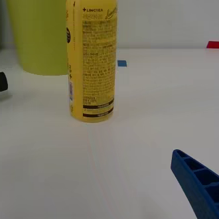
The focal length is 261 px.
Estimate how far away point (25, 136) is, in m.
0.332
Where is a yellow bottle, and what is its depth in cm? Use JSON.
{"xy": [92, 50], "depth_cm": 31.0}
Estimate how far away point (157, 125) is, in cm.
34.9
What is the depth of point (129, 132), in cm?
33.7
